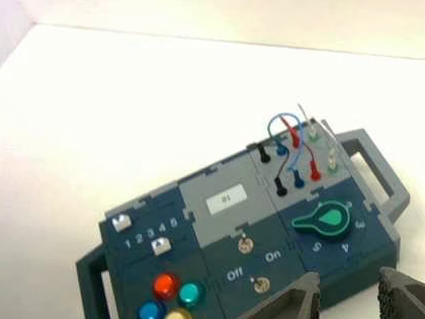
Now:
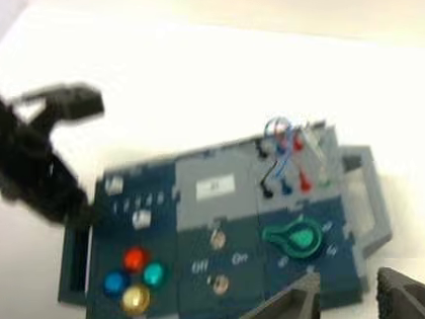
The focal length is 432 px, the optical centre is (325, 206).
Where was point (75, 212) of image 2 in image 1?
moved
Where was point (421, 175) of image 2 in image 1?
[418, 161]
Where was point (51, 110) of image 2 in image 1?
moved
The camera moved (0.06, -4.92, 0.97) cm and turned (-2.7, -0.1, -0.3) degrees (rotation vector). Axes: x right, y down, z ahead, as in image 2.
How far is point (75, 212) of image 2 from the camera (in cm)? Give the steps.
Same point in image 1: it moved, so can't triangulate
Estimated depth ≈ 48.5 cm
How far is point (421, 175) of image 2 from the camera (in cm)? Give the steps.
Same point in image 1: (418, 161)
Lens distortion: small
Without the rotation = (418, 161) rotated by (2.7, 0.1, 0.3) degrees = (420, 141)
Parallax in y = 141 - 175 = -34 px
Pixels from centre = 141 - 206 = -65 px
Depth = (focal length · move down - pixels from centre · move ahead) / parallax = (432 · (-4.92) - (-65) · 0.97) / (-34) = (-2125.44 - (-63.05)) / (-34) = -2062.39 / (-34) = 60.7 cm
